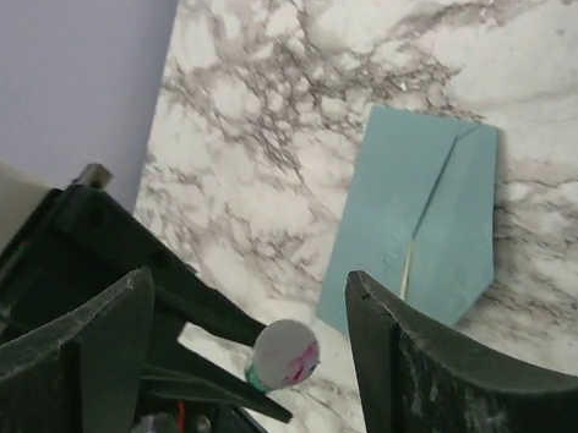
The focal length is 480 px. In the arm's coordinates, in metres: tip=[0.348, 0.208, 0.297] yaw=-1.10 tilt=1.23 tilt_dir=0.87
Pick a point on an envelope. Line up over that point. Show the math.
Envelope: pixel (419, 206)
Where the gripper would land: (559, 286)
Offset right in the picture: about -0.102 m
Offset up in the picture: about 0.073 m
Picture right, in the arm's axes = (cos(yaw), sin(yaw)) = (cos(-1.10), sin(-1.10)) = (0.454, -0.891)
Picture up, in the arm's axes = (-sin(yaw), cos(yaw)) = (0.891, 0.454)
Move = offset right * picture right + offset up * picture up = -0.102 * (0.454, -0.891) + 0.073 * (0.891, 0.454) = (0.019, 0.124) m
New position = tip + move = (0.348, 0.208) + (0.019, 0.124) = (0.367, 0.332) m
Length of the move = sqrt(0.019^2 + 0.124^2) = 0.125 m
Lined up before moving (within 0.02 m)? 0.125 >= 0.02, so no
